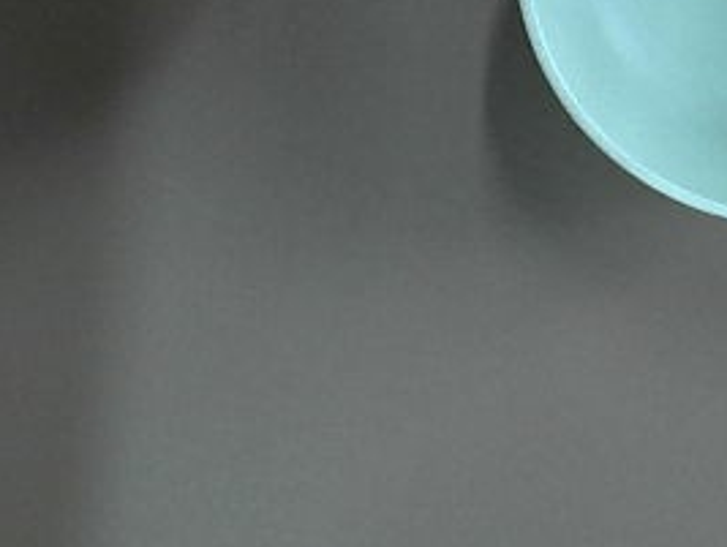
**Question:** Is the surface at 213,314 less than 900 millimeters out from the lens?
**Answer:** Yes.

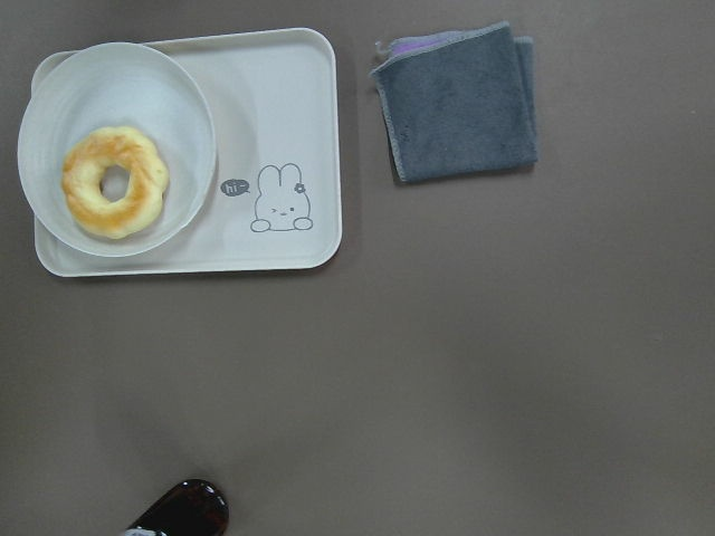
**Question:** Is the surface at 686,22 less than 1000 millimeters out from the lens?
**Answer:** Yes.

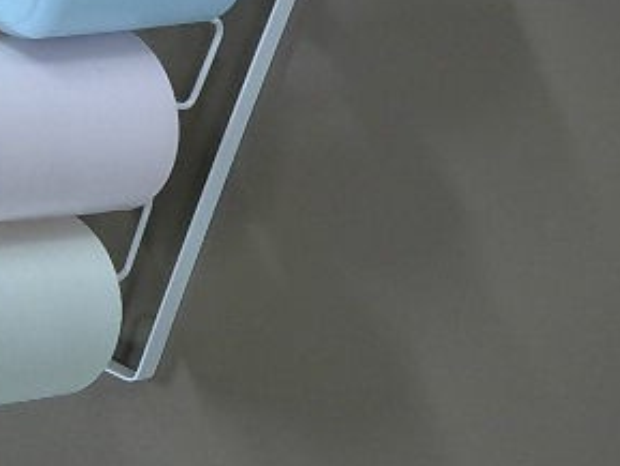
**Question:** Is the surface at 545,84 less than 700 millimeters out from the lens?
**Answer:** Yes.

